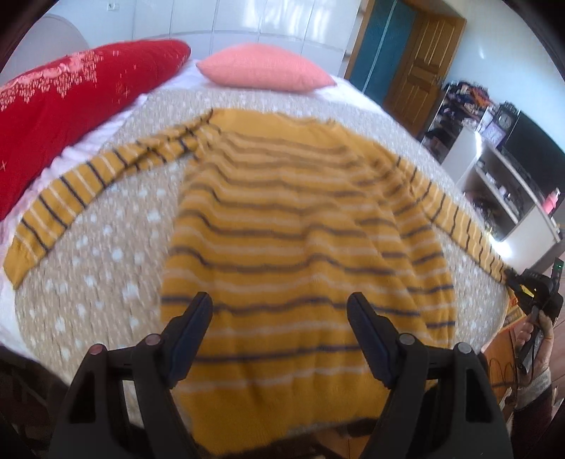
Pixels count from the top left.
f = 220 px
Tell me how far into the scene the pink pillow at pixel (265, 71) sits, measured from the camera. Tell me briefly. I'd estimate 19.5 inches.
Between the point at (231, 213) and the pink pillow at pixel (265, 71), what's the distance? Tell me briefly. That's roughly 21.3 inches.
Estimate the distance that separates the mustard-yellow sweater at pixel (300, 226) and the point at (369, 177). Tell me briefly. Roughly 6.5 inches.
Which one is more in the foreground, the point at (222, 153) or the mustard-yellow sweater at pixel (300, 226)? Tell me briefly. The mustard-yellow sweater at pixel (300, 226) is closer.
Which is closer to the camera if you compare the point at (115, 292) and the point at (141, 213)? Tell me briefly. The point at (115, 292) is nearer.
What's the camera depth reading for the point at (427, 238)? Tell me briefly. Roughly 9.2 inches.
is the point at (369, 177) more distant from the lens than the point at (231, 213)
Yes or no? yes
